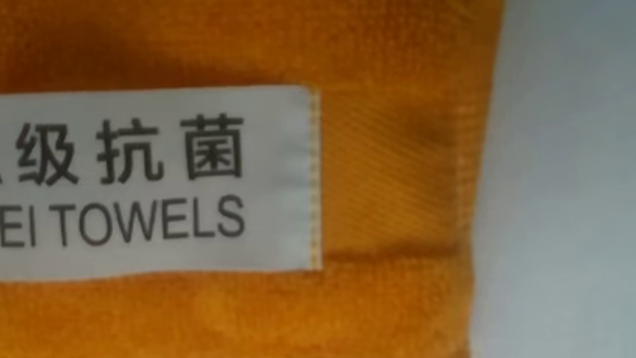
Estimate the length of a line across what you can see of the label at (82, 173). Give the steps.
True size ≈ 3.0 cm
Edge pixels: (79, 92), (86, 278)
Apparent size = √((86 - 79)² + (278 - 92)²) = 186 px
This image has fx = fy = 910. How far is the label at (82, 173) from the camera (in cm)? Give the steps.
Depth = focal length × true size / apparent size = 910 × 3.0 / 186 = 14.7 cm
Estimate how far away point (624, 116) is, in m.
0.157
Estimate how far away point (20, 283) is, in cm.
15.6
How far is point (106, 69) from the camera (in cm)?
14.7
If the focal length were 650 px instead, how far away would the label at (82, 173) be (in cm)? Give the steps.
Depth = focal length × true size / apparent size = 650 × 3.0 / 186 = 10.5 cm
